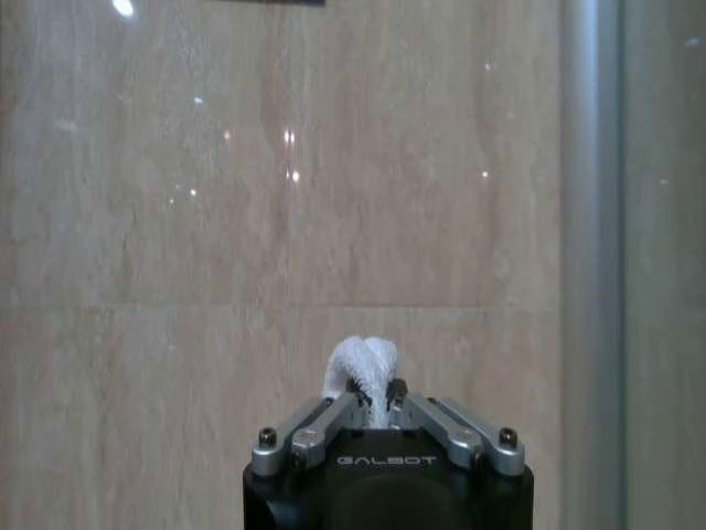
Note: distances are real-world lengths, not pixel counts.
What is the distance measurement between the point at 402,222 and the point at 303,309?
0.332ft

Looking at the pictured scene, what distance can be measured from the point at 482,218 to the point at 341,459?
236 mm

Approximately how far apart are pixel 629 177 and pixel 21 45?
1.741ft

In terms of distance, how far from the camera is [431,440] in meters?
0.139

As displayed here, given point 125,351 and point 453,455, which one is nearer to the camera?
point 453,455

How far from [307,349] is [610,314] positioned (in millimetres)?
264

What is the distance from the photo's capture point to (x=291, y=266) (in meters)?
0.306

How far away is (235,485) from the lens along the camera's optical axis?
29.9 centimetres

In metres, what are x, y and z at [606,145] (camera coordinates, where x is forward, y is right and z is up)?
(0.317, 0.222, 0.085)

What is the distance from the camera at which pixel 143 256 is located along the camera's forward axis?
300 millimetres

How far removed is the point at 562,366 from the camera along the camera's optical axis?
1.028 ft

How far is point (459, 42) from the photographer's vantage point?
31.7 centimetres

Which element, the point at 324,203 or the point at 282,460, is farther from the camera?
the point at 324,203

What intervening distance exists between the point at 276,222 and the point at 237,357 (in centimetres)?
9.1

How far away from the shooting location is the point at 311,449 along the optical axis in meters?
0.123

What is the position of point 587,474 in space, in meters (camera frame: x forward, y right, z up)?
(0.311, 0.202, -0.132)

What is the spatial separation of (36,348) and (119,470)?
0.101 meters

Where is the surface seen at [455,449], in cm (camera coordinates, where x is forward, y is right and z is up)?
(12.5, 3.4, -4.7)

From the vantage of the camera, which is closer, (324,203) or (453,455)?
(453,455)

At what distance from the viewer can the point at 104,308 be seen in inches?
11.72

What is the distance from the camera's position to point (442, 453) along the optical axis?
0.131 metres
